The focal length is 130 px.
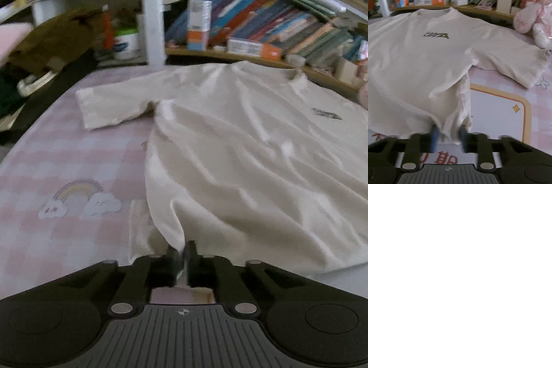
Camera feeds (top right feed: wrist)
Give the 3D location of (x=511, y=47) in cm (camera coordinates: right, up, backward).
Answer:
(14.1, 12.1, -32.5)

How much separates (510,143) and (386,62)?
0.951 feet

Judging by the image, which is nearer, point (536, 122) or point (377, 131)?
point (377, 131)

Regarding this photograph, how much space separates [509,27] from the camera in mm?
431

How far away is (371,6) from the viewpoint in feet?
1.672

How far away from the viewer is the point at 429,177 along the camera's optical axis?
0.154ft

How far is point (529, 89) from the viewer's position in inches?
9.17

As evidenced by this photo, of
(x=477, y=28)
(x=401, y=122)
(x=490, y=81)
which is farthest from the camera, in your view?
(x=477, y=28)

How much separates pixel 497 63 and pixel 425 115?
0.177 meters

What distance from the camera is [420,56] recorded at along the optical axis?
271mm

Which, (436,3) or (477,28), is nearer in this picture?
(477,28)

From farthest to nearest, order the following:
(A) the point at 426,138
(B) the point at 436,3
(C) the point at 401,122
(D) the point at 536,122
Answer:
(B) the point at 436,3
(D) the point at 536,122
(C) the point at 401,122
(A) the point at 426,138

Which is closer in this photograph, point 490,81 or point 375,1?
point 490,81

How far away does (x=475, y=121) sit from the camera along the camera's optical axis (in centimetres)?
19.0

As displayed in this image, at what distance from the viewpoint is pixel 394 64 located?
25.7 centimetres

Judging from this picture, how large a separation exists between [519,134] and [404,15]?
0.581 meters

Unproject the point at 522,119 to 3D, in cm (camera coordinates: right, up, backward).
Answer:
(10.1, -4.2, -19.4)

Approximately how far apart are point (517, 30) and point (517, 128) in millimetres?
353

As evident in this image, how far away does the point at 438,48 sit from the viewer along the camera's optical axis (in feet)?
0.961

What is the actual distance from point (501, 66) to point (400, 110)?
0.198m

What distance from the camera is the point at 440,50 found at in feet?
0.939

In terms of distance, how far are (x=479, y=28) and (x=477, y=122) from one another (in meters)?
0.313

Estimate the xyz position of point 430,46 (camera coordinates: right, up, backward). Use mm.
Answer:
(-69, 111, -301)
